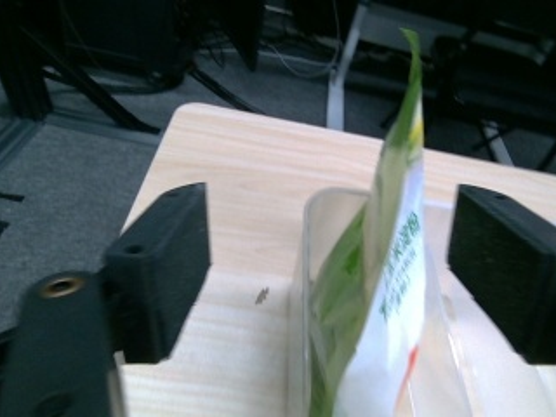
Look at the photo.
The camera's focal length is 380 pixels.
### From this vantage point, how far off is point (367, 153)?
40.7 centimetres

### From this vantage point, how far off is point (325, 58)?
180.8 centimetres

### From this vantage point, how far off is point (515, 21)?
93.1 centimetres

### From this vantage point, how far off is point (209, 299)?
26.6 centimetres

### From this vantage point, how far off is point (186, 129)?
37.9 centimetres

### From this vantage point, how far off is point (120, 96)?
136.9 centimetres

